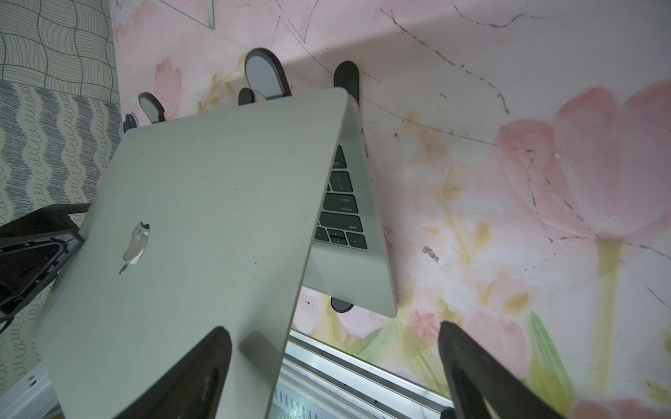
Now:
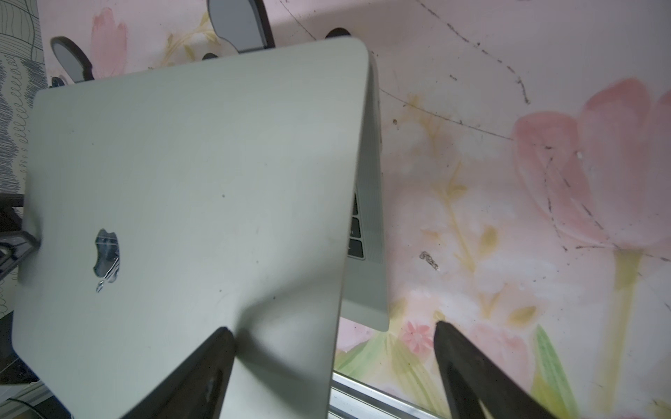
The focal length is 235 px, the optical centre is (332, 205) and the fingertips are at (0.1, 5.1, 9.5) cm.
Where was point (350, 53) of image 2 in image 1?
[334, 102]
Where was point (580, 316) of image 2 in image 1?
[569, 301]
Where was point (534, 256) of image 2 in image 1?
[523, 247]
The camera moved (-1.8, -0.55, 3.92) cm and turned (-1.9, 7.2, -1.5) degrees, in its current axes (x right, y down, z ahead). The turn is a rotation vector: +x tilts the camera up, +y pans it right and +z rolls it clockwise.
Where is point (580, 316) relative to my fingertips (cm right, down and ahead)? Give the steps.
Same point in image 1: (569, 301)
Lens distortion: small
Without the rotation = (569, 301) rotated by (1.9, -7.2, 1.5) degrees = (511, 288)
Shift in x = 511 - 580 = -69 px
Pixels from centre = 511 - 332 = 179 px
Depth = (focal length * move right - pixels from centre * move ahead) / shift = (235 * (-1.8) - 179 * 3.92) / (-69) = (-423 - 701.68) / (-69) = -1124.68 / (-69) = 16.3 cm
Right of the camera ≈ 17.3 cm
Down from the camera ≈ 7.2 cm
From the fingertips = (right, down, depth) - fingertips = (17.3, 7.2, 16.3) - (0.1, 5.1, 9.5) = (17.2, 2.1, 6.8) cm
If I closed now, would that point be between the fingertips? no
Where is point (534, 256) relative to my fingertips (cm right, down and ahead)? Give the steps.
Same point in image 1: (523, 247)
Lens distortion: small
Without the rotation = (523, 247) rotated by (1.9, -7.2, 1.5) degrees = (477, 240)
Shift in x = 477 - 534 = -57 px
Pixels from centre = 477 - 332 = 145 px
Depth = (focal length * move right - pixels from centre * move ahead) / shift = (235 * (-1.8) - 145 * 3.92) / (-57) = (-423 - 568.4) / (-57) = -991.4 / (-57) = 17.4 cm
Right of the camera ≈ 15.0 cm
Down from the camera ≈ 3.5 cm
From the fingertips = (right, down, depth) - fingertips = (15.0, 3.5, 17.4) - (0.1, 5.1, 9.5) = (14.9, -1.6, 7.9) cm
If I closed now, would that point be between the fingertips? no
